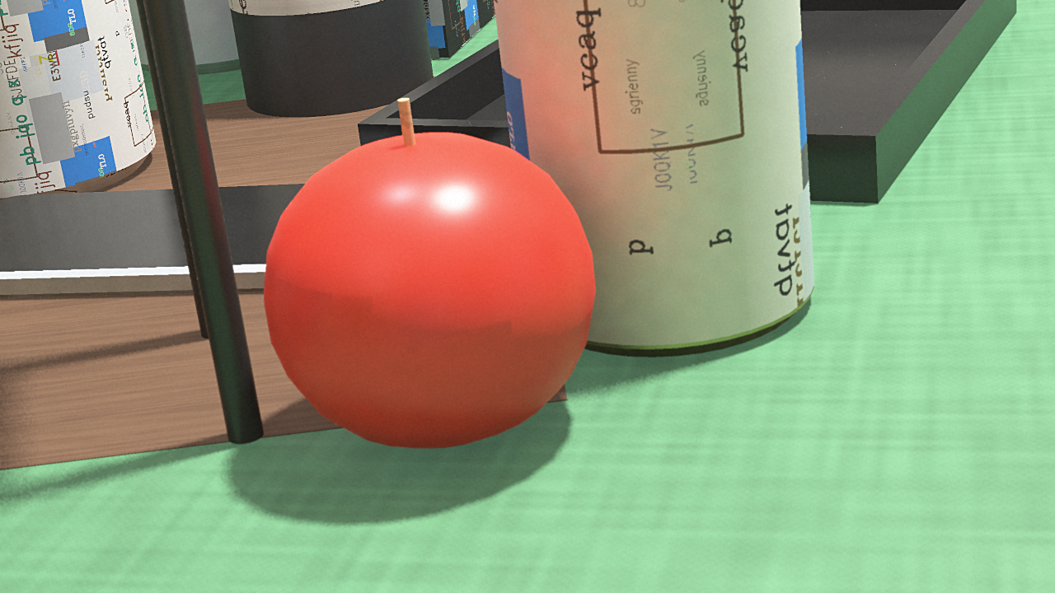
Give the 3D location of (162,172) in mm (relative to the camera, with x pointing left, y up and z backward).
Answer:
(130, 44, -619)

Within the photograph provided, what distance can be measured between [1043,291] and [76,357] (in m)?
0.253

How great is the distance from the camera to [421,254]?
352 millimetres

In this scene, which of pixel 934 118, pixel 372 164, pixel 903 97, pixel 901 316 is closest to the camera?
pixel 372 164

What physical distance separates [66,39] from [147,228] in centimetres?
8.8

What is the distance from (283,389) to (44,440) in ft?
0.191

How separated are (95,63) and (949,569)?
37.5 cm

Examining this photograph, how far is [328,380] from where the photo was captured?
0.364 metres

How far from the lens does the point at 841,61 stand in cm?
64.6

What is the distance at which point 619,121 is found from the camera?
1.305 feet

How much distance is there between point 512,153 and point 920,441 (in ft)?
0.353

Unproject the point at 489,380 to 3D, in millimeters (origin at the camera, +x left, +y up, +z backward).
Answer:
(8, -18, -360)

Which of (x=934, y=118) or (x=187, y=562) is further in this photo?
(x=934, y=118)

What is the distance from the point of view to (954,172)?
527 mm

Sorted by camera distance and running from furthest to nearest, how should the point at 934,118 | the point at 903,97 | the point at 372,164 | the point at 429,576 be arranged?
the point at 934,118 → the point at 903,97 → the point at 372,164 → the point at 429,576

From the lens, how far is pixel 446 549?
34.8 cm

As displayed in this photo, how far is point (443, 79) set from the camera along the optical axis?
0.615 meters

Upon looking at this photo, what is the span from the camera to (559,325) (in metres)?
0.366

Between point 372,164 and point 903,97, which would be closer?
point 372,164

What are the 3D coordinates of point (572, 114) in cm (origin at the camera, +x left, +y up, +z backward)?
(-1.0, 4.2, -40.2)

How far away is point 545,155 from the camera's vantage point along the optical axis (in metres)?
0.413

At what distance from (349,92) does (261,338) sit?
0.220m
